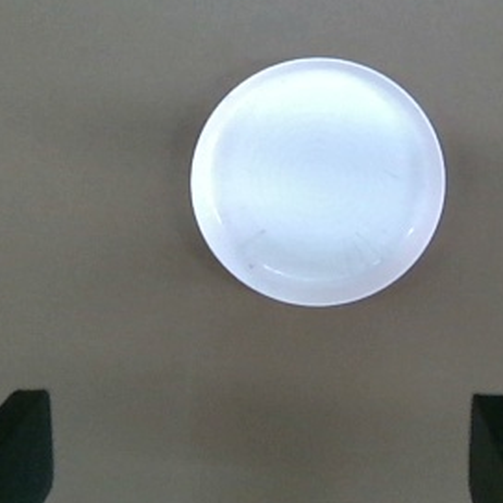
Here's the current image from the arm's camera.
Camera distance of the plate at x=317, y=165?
It's roughly 526 mm from the lens.
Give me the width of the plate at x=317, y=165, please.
186 mm
